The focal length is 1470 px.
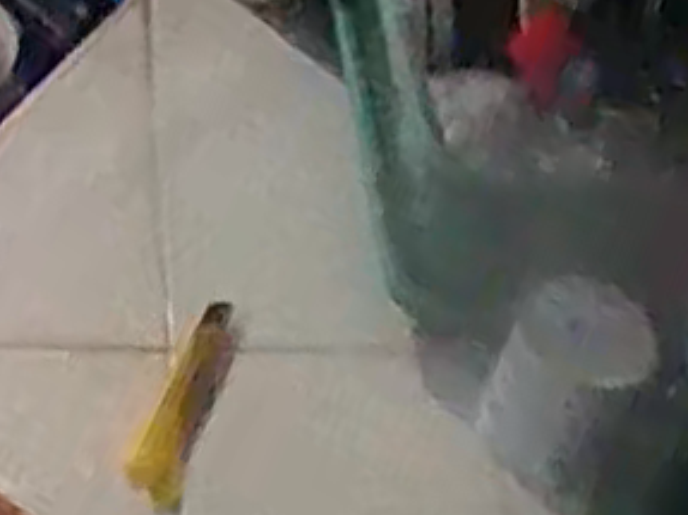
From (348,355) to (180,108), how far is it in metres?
0.231

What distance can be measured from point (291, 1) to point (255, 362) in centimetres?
30.8

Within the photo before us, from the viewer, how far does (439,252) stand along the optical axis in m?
0.919

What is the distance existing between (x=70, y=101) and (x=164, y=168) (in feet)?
0.311

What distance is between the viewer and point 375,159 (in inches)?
37.57

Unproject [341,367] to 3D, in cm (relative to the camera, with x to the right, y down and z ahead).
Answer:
(-0.2, 6.9, 92.2)

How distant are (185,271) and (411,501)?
214 millimetres

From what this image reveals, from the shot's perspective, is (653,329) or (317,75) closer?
(653,329)

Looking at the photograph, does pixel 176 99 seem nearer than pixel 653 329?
No

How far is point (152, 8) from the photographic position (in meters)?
1.088

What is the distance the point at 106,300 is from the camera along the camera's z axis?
954 millimetres

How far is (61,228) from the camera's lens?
3.278ft

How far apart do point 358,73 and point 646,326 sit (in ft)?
0.878

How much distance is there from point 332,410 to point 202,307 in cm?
10.9

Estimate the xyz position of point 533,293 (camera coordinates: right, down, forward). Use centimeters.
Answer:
(11.2, 2.2, 89.3)

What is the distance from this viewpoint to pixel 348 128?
0.985 m

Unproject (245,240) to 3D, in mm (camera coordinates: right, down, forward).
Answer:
(-65, -11, 964)

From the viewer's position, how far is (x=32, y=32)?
1879mm

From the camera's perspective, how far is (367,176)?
95.9 centimetres

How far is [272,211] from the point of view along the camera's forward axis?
0.966 m

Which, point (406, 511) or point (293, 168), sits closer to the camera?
point (406, 511)
